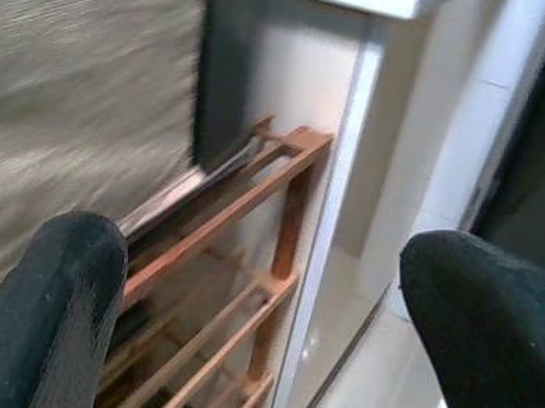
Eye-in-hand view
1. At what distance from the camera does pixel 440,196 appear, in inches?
Approx. 41.9in
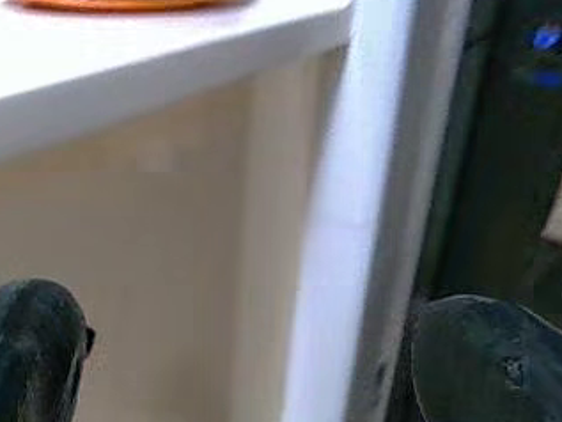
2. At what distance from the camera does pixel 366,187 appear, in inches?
Approx. 29.5in
